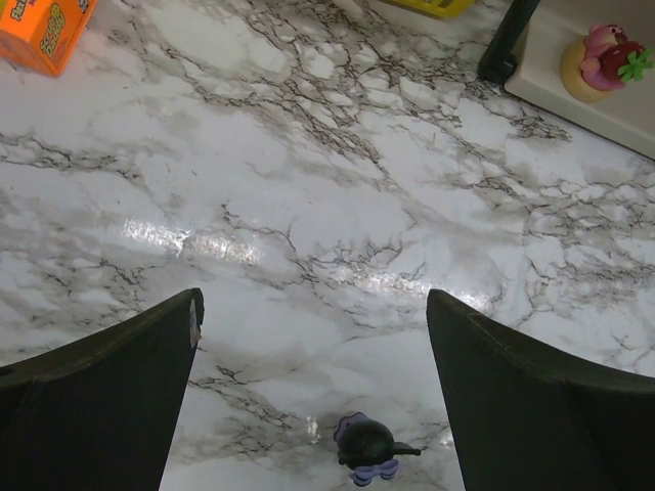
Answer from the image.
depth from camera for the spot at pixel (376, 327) 12.7in
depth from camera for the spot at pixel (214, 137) 12.2in
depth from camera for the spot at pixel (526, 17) 13.3in
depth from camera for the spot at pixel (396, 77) 14.0in
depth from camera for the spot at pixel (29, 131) 10.9in
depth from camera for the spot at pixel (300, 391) 11.9in
